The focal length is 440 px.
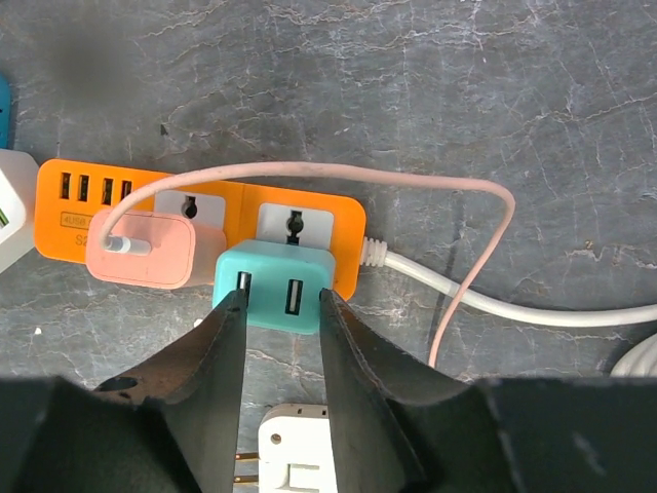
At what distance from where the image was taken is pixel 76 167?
200 mm

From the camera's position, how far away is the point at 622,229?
0.222m

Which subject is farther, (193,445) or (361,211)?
(361,211)

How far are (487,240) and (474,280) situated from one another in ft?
0.068

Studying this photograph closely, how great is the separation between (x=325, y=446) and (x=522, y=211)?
150 mm

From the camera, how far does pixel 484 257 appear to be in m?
0.215

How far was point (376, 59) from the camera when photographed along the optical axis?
22.1 centimetres

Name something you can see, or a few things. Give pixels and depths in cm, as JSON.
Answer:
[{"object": "teal plug", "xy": [275, 264], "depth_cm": 15.1}, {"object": "pink plug", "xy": [148, 252], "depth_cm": 15.5}, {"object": "orange power strip", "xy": [75, 210], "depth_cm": 20.1}]

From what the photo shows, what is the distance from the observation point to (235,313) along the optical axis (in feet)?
0.385

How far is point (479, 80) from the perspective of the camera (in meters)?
0.220

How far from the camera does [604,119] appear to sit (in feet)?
0.718

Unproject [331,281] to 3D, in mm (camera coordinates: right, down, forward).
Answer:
(1, 12, 154)

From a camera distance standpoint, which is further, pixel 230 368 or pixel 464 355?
pixel 464 355

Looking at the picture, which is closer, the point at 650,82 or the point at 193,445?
the point at 193,445

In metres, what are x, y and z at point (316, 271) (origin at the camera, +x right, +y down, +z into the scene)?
(-0.004, 0.009, 0.151)

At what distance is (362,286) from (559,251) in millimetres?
96

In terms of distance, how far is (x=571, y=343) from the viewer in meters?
0.228

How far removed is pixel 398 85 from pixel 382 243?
0.078 meters
